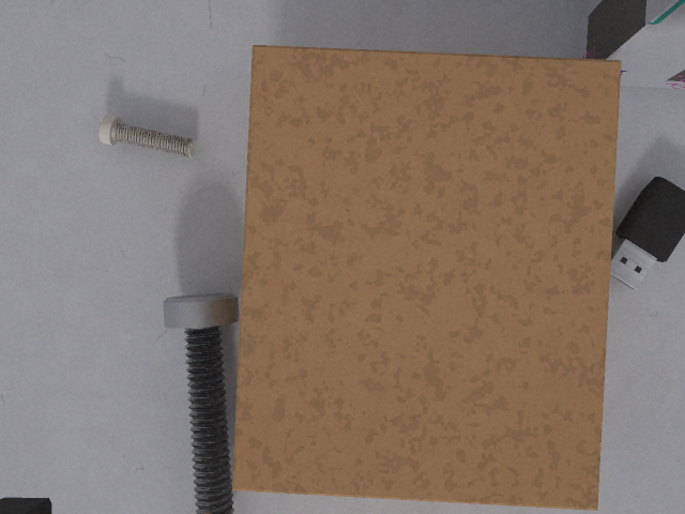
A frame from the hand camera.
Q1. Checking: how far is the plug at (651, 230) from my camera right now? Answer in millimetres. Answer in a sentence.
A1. The distance between the lens and the plug at (651, 230) is 223 millimetres.

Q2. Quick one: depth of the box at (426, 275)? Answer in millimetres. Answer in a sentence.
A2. The range from the camera to the box at (426, 275) is 190 millimetres.

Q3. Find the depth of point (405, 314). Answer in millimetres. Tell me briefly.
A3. From the lens, point (405, 314) is about 191 millimetres away.

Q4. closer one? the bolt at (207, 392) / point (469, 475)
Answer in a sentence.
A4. In this photo, of the bolt at (207, 392) and point (469, 475), the one closer to the camera is point (469, 475).

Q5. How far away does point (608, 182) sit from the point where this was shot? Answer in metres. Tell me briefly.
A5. Point (608, 182) sits 0.187 metres from the camera.

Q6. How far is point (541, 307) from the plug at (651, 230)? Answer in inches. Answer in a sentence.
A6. Between point (541, 307) and the plug at (651, 230), the distance is 2.4 inches.

